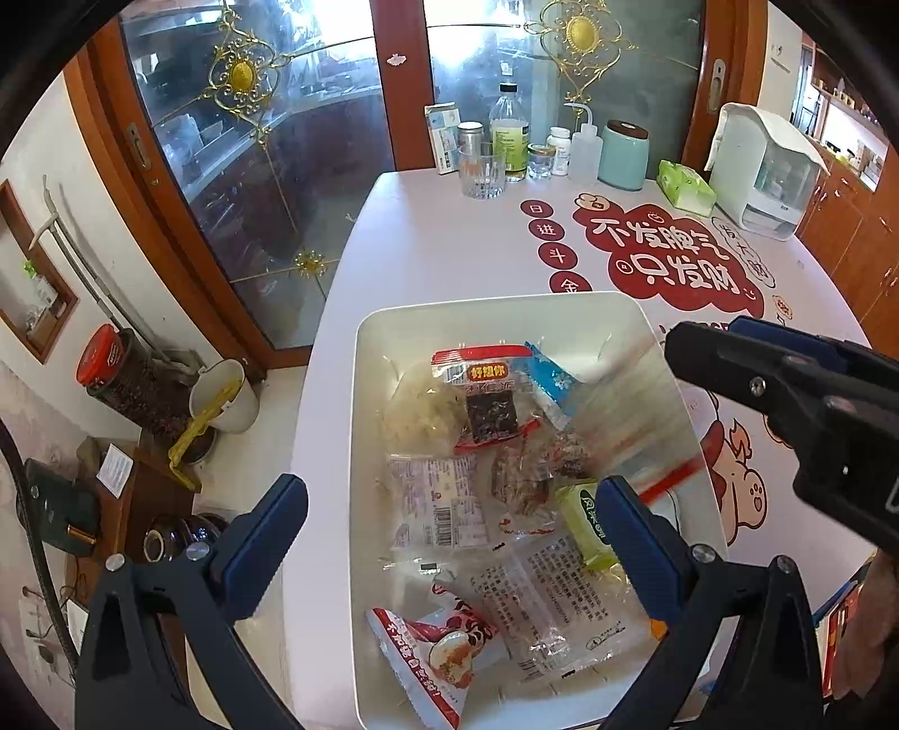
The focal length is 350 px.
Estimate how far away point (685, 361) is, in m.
0.09
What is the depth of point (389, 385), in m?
0.33
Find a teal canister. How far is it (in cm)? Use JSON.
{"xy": [625, 143], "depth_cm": 47.6}
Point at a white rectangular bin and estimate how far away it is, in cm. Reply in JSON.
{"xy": [569, 325], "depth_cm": 30.3}
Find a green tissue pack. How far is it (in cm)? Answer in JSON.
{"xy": [681, 183], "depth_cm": 48.9}
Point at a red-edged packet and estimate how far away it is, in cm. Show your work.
Pixel: (491, 376)
Edge pixels: (479, 347), (499, 442)
Apparent size = sqrt((499 - 479)^2 + (442 - 347)^2) = 97 px
Actual size: about 7.7 cm
Distance = focal length * actual size / apparent size = 350 * 7.7 / 97 = 27.8 cm
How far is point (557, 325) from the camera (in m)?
0.30
